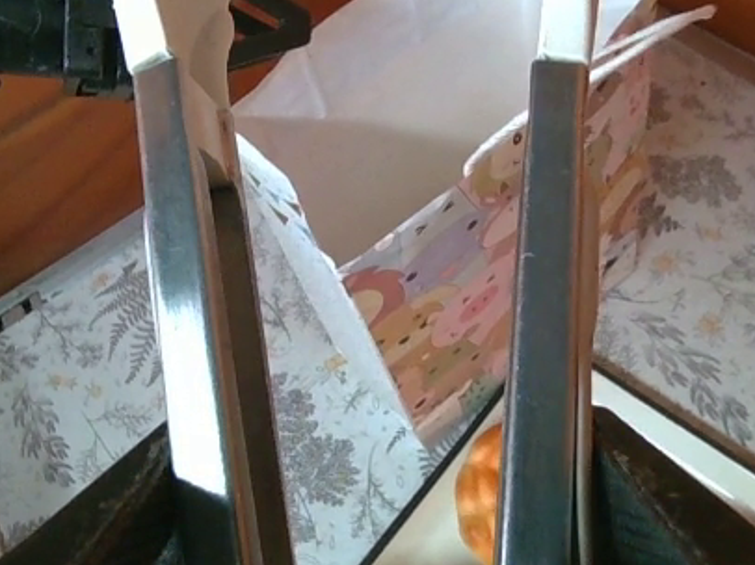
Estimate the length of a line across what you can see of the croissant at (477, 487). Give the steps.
Real span ≈ 7.2 cm
Edges: (474, 554), (480, 435)
Span in pixels = √((480 − 474)² + (554 − 435)²) = 119 px
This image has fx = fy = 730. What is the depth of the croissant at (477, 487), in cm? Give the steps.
Distance from the camera = focal length × real span ÷ span in pixels = 730 × 7.2 ÷ 119 = 44.2 cm
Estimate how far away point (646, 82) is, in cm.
38.8
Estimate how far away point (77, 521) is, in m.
0.064
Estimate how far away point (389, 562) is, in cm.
45.7
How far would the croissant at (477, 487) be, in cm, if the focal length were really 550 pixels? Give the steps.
Distance from the camera = focal length × real span ÷ span in pixels = 550 × 7.2 ÷ 119 = 33.3 cm
